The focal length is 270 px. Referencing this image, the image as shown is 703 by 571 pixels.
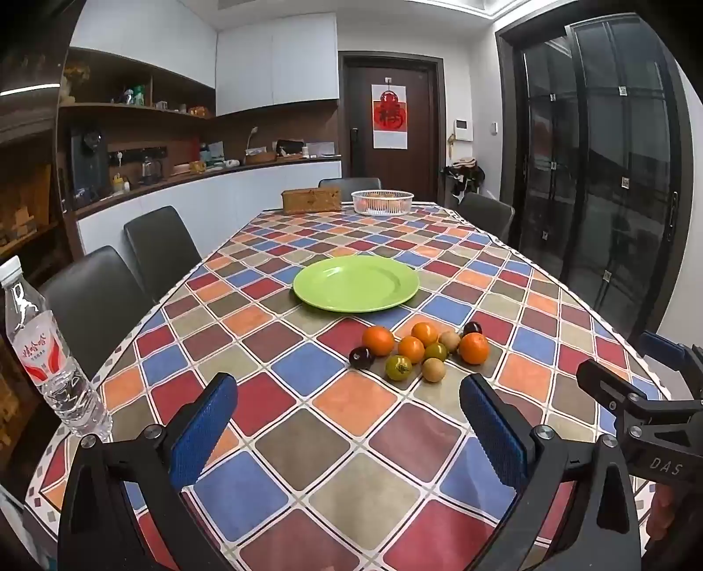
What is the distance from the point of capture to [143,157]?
3.996 ft

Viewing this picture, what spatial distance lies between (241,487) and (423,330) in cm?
27.1

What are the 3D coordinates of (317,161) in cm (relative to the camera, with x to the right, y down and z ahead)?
(-24.5, -108.1, 193.9)

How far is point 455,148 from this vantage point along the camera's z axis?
212.3 centimetres

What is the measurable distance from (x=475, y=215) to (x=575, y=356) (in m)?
0.772

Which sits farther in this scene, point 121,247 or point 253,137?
point 253,137

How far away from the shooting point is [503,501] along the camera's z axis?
0.491ft

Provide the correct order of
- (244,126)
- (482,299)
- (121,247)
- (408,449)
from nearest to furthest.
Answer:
(408,449), (482,299), (121,247), (244,126)

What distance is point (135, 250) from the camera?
80.7 cm

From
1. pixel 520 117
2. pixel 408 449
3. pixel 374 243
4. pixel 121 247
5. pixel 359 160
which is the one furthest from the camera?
pixel 359 160

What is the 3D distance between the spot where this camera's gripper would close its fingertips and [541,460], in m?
0.097

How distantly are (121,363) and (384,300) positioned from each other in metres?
0.443

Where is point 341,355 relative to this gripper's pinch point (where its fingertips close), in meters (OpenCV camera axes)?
(-0.008, 0.037, 0.202)

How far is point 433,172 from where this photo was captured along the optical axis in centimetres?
238.1

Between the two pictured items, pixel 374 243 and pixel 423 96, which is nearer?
pixel 374 243

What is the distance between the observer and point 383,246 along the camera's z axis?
0.686 m

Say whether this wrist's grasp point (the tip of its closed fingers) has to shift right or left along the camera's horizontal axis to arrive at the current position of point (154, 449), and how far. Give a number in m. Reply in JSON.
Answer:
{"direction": "left", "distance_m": 0.055}

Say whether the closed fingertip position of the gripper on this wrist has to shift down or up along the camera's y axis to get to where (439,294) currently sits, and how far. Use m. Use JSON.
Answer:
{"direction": "up", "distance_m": 0.041}

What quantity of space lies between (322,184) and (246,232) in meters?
0.711

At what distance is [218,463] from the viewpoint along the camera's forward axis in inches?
7.71

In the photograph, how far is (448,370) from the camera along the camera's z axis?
11.74 inches

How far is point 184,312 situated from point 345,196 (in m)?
1.177

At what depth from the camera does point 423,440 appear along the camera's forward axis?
21.9cm

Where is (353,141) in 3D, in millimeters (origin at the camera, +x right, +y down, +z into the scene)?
(44, -1485, 2254)

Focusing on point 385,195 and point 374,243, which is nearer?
point 374,243

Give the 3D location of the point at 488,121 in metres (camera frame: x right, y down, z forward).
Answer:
(1.191, -1.502, 1.701)

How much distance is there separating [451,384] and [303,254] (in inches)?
19.31
